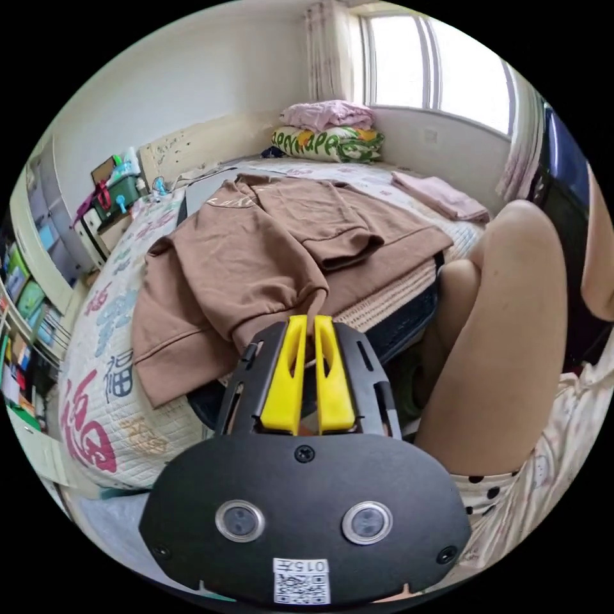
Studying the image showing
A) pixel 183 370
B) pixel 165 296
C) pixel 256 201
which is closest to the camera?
pixel 183 370

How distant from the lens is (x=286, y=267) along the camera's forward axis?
30.7 cm

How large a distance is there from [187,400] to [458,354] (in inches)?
16.43

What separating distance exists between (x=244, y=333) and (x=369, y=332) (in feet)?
0.606

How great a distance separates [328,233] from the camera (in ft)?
1.218

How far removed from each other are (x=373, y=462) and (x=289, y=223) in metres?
0.472

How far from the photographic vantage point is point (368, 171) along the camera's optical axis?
41.00 inches

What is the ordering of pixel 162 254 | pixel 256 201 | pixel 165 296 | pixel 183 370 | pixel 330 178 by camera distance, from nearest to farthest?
1. pixel 183 370
2. pixel 165 296
3. pixel 162 254
4. pixel 256 201
5. pixel 330 178

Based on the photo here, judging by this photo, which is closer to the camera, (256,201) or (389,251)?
(389,251)

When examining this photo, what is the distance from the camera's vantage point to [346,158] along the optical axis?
1284mm

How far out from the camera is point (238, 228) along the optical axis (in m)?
0.421

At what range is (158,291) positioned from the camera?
30.6 cm

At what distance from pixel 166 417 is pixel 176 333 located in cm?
13.9

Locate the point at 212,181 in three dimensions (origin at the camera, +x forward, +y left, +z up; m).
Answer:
(1.070, 0.778, 1.050)

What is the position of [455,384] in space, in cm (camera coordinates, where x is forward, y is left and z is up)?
(20.1, -21.4, -10.4)

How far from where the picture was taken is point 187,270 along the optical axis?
0.315 meters

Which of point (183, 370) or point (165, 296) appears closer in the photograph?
point (183, 370)

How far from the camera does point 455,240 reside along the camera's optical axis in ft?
1.453

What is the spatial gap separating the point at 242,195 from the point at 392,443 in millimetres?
803

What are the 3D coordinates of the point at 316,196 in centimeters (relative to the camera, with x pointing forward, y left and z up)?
(53.7, -2.3, 40.0)

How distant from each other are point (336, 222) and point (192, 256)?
0.354 meters

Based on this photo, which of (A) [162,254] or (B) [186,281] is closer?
(B) [186,281]

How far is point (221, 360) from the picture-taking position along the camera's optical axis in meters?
0.234
